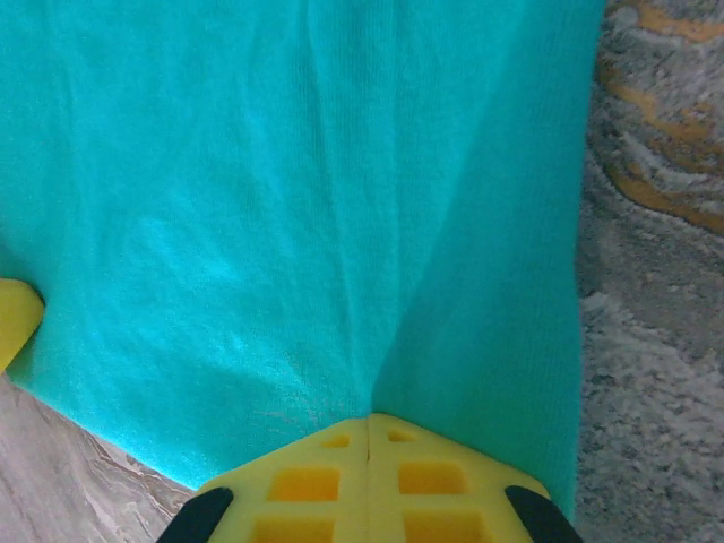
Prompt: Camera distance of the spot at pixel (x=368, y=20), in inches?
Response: 3.3 in

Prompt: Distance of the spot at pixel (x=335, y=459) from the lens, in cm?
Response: 7.3 cm

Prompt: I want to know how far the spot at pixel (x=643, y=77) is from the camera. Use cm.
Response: 6.2 cm

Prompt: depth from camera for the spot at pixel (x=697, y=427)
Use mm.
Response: 65 mm

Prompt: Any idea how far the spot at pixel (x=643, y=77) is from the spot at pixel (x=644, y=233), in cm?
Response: 2.2 cm

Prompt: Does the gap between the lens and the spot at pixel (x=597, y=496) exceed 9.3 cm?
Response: No

